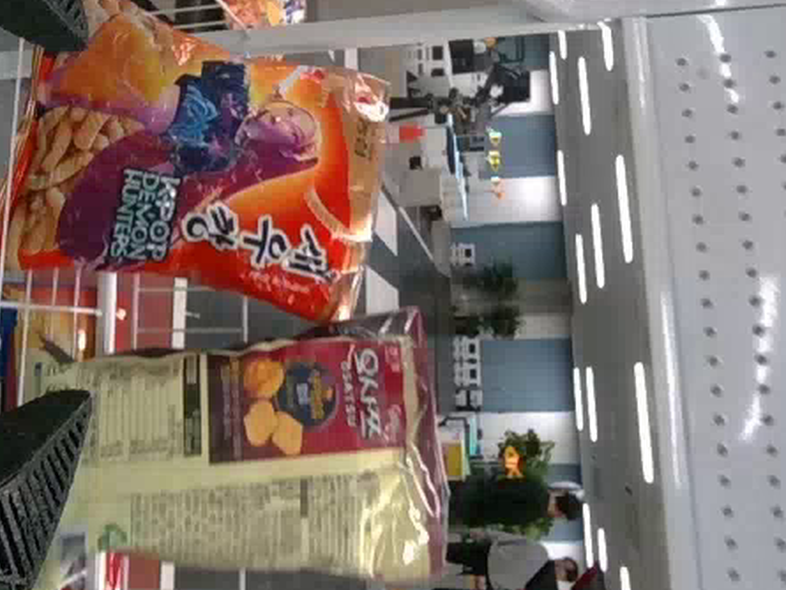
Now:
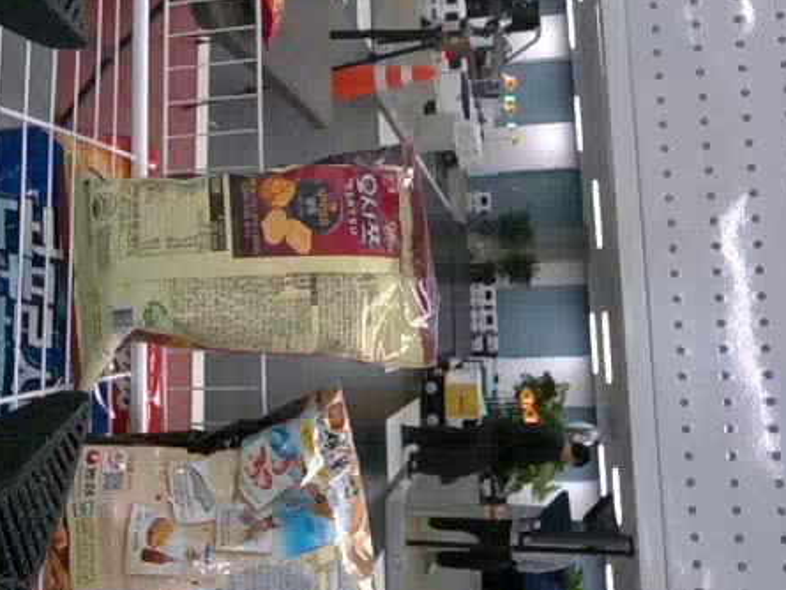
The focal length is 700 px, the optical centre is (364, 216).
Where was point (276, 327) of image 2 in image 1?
[258, 547]
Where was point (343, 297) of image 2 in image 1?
[338, 505]
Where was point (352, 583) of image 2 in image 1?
out of view
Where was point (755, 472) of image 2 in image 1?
out of view
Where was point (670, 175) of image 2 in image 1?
[716, 364]
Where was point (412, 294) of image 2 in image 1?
[417, 490]
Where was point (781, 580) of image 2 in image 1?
out of view
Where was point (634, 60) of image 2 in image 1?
[673, 228]
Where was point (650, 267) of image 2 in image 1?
[695, 472]
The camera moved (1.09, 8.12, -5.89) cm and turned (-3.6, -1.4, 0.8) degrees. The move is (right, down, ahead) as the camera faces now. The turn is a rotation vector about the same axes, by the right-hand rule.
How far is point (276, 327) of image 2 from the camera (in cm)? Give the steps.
Same point in image 1: (258, 547)
Lens distortion: small
Without the rotation = (258, 547) rotated by (3.6, 1.4, -0.8) degrees = (282, 495)
Disparity in y = 495 − 327 = 168 px
Pixels from centre = 495 − 216 = 279 px
Depth = (focal length × move down − pixels from centre × move ahead) / disparity = (700 × 8.12 − 279 × (-5.89)) / 168 = (5684 − (-1643.31)) / 168 = 7327.31 / 168 = 43.6 cm
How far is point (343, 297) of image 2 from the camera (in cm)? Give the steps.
Same point in image 1: (338, 505)
Lens distortion: small
Without the rotation = (338, 505) rotated by (3.6, 1.4, -0.8) degrees = (359, 455)
Disparity in y = 455 − 297 = 158 px
Pixels from centre = 455 − 216 = 239 px
Depth = (focal length × move down − pixels from centre × move ahead) / disparity = (700 × 8.12 − 239 × (-5.89)) / 158 = (5684 − (-1407.71)) / 158 = 7091.71 / 158 = 44.9 cm
